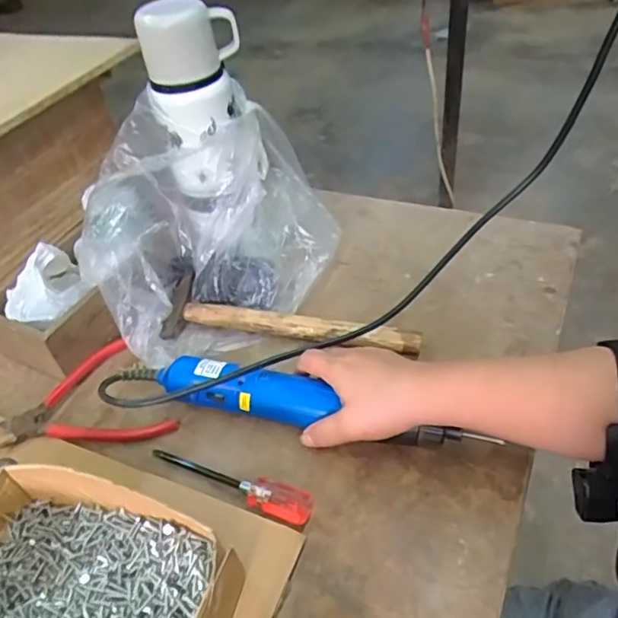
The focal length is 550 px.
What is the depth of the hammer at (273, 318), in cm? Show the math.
Opposite edges: (164, 320), (421, 338)
Actual size across the line of sight ~ 23.9 cm
Size in pixels = sqrt((421 - 164)**2 + (338 - 320)**2) = 258 px
Depth = focal length * actual size / size in pixels = 550 * 23.9 / 258 = 50.9 cm
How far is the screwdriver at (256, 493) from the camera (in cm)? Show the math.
Opposite edges: (152, 450), (311, 513)
Actual size across the line of sight ~ 12.7 cm
Size in pixels = sqrt((311 - 152)**2 + (513 - 450)**2) = 171 px
Depth = focal length * actual size / size in pixels = 550 * 12.7 / 171 = 40.8 cm
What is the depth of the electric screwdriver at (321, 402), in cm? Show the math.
Opposite edges: (161, 369), (500, 443)
Actual size across the line of sight ~ 27.5 cm
Size in pixels = sqrt((500 - 161)**2 + (443 - 369)**2) = 347 px
Depth = focal length * actual size / size in pixels = 550 * 27.5 / 347 = 43.6 cm
